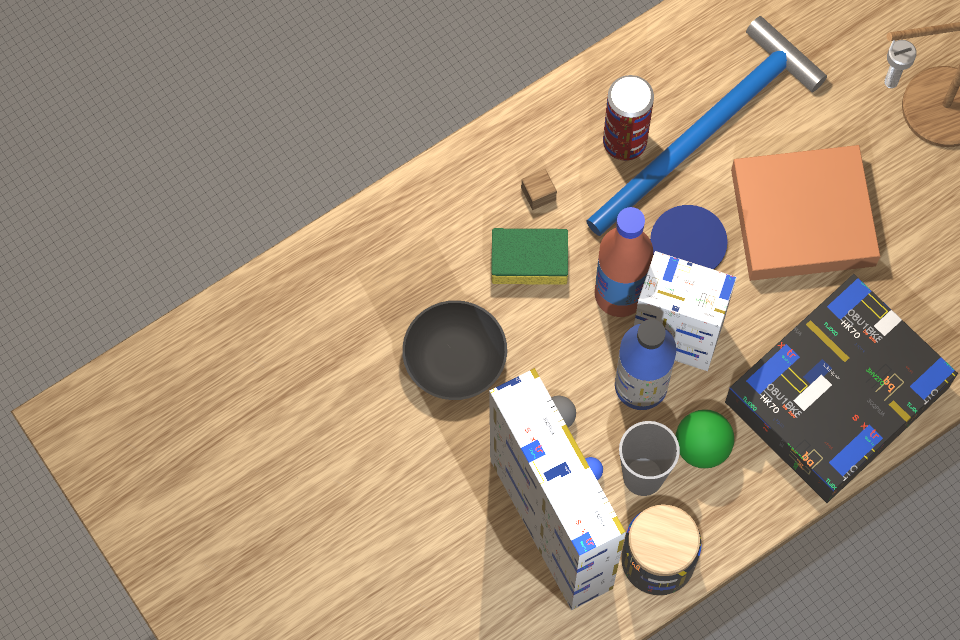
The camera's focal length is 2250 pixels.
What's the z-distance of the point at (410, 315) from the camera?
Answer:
262 cm
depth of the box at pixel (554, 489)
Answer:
228 cm
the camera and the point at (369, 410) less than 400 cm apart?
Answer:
Yes
